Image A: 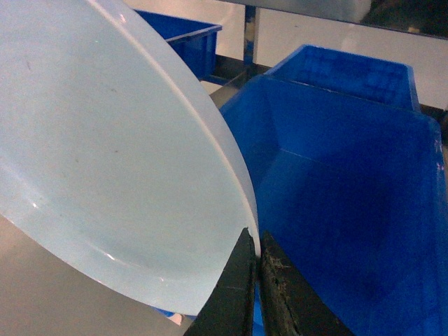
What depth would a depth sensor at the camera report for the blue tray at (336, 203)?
54.1 cm
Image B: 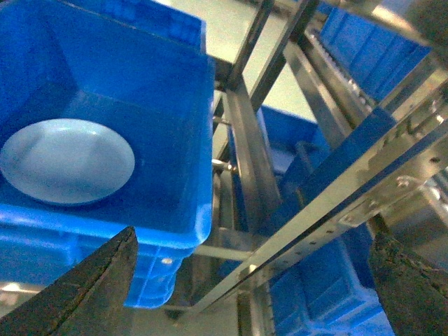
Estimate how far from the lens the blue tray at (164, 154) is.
55.6 cm
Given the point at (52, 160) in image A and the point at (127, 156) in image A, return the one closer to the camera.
the point at (127, 156) in image A
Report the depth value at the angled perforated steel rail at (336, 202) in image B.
35.9 cm
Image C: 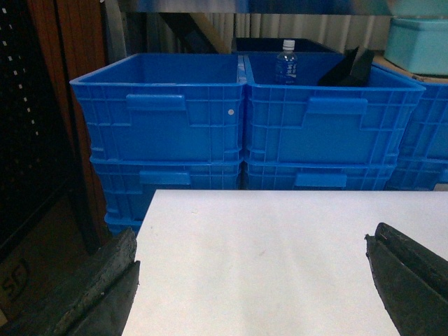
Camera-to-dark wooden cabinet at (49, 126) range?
88.1 cm
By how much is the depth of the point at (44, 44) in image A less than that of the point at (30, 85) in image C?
70.8 cm
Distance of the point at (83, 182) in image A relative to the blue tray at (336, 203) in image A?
48.6 cm
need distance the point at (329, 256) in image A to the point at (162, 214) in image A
39.9 cm
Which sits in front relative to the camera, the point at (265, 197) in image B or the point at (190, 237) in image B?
the point at (190, 237) in image B
